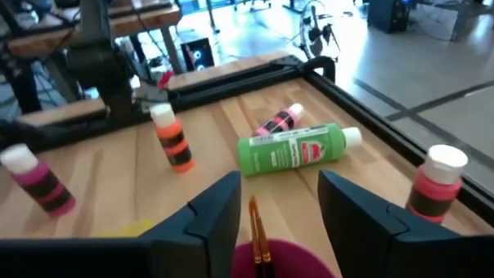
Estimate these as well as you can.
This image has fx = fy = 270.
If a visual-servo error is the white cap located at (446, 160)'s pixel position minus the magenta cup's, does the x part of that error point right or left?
Right
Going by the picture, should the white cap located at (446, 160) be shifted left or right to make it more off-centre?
Right
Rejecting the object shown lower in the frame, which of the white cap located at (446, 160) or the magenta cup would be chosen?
The white cap
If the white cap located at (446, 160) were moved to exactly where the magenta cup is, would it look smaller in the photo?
No
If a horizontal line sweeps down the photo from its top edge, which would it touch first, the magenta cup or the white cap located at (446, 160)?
The white cap
